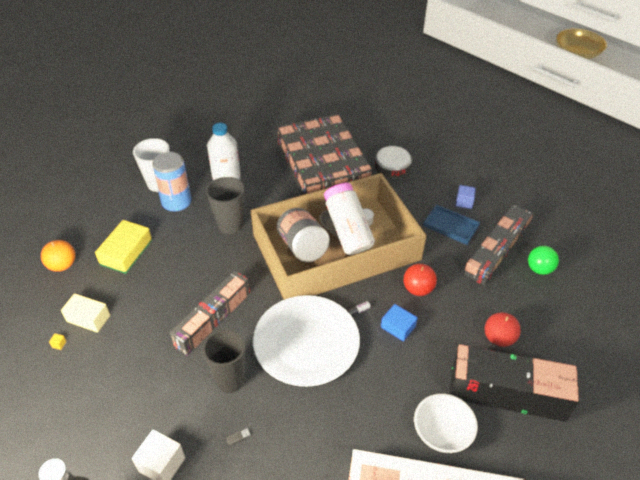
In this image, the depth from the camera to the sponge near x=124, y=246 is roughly 1.27 meters.
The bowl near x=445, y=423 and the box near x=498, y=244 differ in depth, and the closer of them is the bowl.
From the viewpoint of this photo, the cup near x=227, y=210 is 1.28 meters away.
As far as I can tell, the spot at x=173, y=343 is 1.15 meters from the camera.
